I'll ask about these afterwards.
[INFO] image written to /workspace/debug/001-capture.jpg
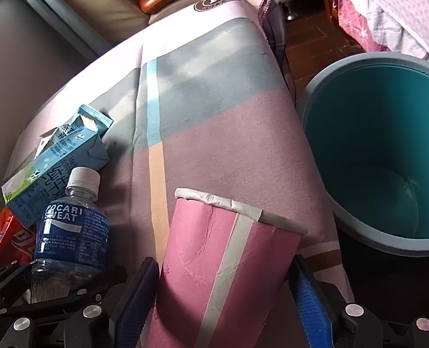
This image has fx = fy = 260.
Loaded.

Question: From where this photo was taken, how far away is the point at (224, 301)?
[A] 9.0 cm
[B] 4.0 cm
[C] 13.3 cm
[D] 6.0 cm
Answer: [A]

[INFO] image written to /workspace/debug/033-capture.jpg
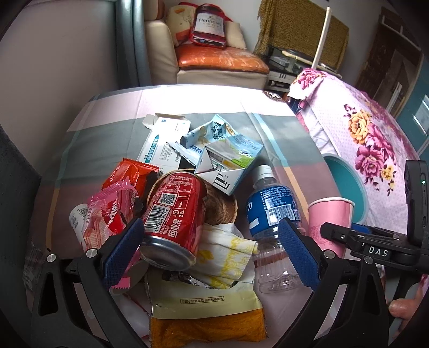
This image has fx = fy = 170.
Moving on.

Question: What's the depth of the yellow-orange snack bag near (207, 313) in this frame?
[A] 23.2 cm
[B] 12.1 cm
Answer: [B]

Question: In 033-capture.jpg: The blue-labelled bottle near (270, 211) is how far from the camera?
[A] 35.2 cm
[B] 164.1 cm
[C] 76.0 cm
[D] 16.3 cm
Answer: [D]

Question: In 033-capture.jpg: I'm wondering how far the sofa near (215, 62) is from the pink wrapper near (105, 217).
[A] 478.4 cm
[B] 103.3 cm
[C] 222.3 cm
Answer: [B]

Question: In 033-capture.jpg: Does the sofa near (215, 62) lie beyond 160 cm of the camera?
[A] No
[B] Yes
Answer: [A]

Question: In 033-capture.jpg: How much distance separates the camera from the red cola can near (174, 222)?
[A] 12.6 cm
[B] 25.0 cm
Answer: [A]

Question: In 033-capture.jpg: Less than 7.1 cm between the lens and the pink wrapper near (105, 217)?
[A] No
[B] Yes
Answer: [A]

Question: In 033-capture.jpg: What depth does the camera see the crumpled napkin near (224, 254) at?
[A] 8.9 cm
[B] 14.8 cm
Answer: [B]

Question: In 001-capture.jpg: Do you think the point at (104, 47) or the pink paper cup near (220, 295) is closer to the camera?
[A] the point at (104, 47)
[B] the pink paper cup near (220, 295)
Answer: [B]

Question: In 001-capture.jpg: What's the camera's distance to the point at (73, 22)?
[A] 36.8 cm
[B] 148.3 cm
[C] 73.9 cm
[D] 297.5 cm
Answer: [C]

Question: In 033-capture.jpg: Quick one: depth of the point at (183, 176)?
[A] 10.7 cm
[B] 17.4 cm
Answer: [B]

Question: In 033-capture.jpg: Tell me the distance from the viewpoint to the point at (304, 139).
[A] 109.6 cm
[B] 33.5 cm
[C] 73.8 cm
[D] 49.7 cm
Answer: [B]

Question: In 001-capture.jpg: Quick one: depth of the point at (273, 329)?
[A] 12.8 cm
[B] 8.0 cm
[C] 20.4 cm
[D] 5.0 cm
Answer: [A]

